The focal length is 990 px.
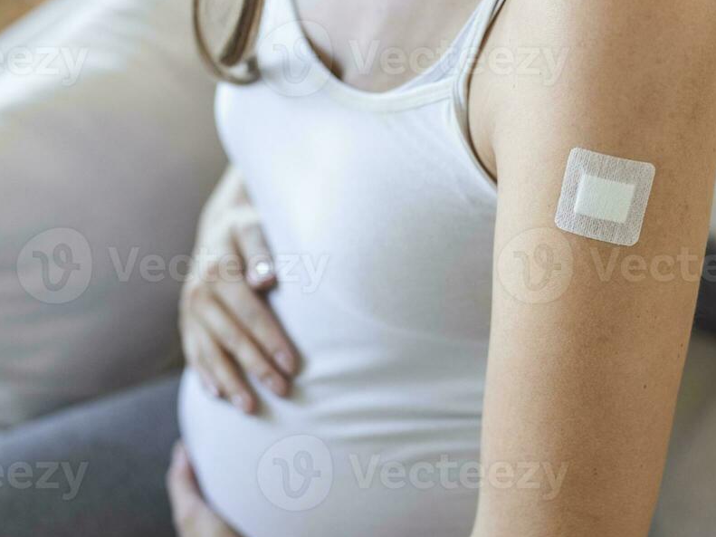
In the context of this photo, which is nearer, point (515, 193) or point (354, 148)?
point (515, 193)

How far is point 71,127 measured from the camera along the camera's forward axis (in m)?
1.02

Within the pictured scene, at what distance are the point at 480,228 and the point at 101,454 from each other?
49 cm

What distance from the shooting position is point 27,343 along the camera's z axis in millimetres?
1011

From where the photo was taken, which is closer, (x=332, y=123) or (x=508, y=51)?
(x=508, y=51)

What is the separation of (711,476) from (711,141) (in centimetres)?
52

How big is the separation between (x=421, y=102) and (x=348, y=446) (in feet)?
0.91

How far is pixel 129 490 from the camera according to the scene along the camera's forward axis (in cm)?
91

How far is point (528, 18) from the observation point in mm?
528

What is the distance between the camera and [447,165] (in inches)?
23.5

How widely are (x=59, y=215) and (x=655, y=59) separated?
684 mm

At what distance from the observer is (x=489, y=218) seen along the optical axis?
60cm

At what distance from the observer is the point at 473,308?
0.66m

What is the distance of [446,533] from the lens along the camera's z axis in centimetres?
72

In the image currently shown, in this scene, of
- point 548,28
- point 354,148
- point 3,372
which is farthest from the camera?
point 3,372

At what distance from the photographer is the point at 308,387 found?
0.77 m

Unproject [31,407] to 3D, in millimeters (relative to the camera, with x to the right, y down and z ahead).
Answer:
(-344, 147, 1035)

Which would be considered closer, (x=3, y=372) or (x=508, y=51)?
(x=508, y=51)

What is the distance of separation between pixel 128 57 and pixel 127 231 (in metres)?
0.20

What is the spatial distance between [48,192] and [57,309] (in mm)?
120

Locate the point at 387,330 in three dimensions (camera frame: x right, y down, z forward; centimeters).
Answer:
(2, 4, 70)

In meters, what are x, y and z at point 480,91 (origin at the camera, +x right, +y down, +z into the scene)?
(0.07, -0.10, 0.56)

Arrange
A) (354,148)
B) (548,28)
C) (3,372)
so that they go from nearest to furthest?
(548,28)
(354,148)
(3,372)
